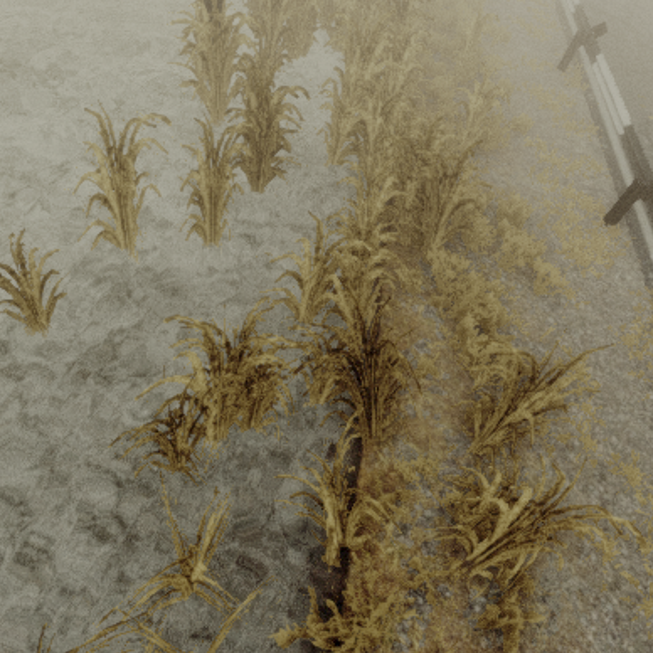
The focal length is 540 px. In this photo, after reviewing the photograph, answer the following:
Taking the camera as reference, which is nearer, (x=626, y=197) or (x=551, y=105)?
(x=626, y=197)

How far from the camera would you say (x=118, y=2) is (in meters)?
9.26

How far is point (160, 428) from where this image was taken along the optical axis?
17.1 ft

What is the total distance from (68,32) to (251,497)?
780 cm

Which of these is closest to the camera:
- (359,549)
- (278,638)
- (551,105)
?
(278,638)

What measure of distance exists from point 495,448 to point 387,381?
157 cm

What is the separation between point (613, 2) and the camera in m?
13.7

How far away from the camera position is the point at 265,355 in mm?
4098

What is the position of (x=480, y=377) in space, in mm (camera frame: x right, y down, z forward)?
(1568, 499, 5366)

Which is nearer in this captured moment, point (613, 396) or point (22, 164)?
point (613, 396)

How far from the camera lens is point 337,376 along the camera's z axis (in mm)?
4319

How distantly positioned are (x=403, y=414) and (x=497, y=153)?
517 centimetres

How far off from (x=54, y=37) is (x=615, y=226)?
905cm

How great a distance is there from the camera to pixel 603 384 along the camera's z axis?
6115 millimetres

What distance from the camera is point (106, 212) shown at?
6548 millimetres

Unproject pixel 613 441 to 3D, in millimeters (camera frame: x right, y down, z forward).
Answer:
(3119, 1231, 5692)

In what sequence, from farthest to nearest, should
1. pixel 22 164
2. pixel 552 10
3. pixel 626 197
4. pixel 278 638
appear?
pixel 552 10 → pixel 626 197 → pixel 22 164 → pixel 278 638

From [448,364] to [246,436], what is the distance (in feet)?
7.37

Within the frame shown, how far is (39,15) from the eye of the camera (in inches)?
337

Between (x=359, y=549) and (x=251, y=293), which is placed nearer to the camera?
(x=359, y=549)

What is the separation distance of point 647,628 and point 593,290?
3.98 m

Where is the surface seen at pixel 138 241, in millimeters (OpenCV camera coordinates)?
(-2139, -1014, 6394)

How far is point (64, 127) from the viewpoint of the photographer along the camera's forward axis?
285 inches
